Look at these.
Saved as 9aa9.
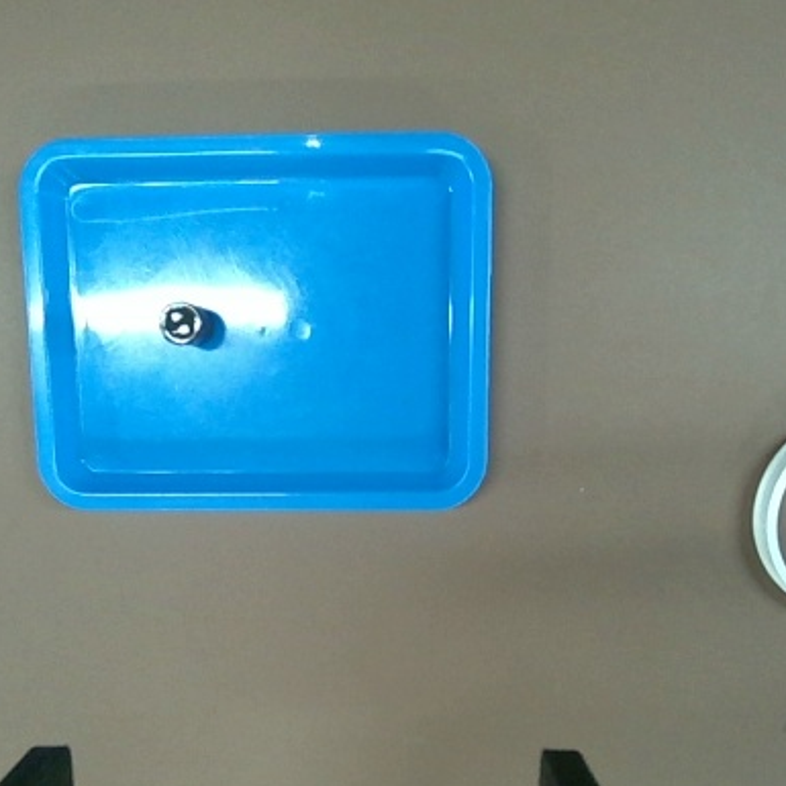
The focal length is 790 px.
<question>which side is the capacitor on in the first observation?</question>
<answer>Left.</answer>
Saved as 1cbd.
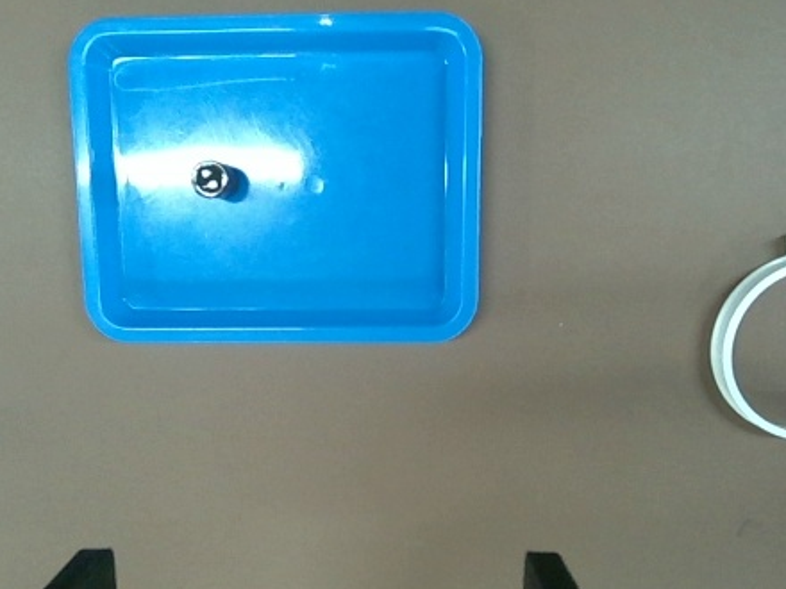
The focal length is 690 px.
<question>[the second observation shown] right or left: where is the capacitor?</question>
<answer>Left.</answer>
